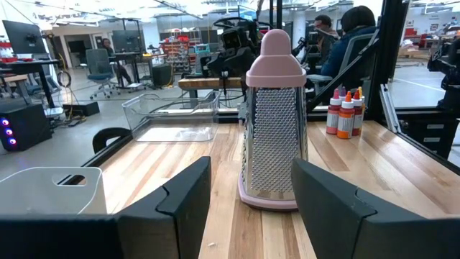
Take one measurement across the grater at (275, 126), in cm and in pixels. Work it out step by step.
Physical size: about 25.2 cm
Opposite edges: (270, 209), (281, 30)
Apparent size = sqrt((281 - 270)^2 + (209 - 30)^2) = 179 px
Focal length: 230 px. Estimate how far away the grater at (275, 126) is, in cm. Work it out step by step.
Distance from the camera = focal length * physical size / apparent size = 230 * 25.2 / 179 = 32.4 cm
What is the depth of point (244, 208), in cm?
36.9
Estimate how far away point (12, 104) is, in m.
2.64
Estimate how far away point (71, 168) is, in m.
0.36
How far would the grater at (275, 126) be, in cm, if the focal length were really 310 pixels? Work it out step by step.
Distance from the camera = focal length * physical size / apparent size = 310 * 25.2 / 179 = 43.6 cm
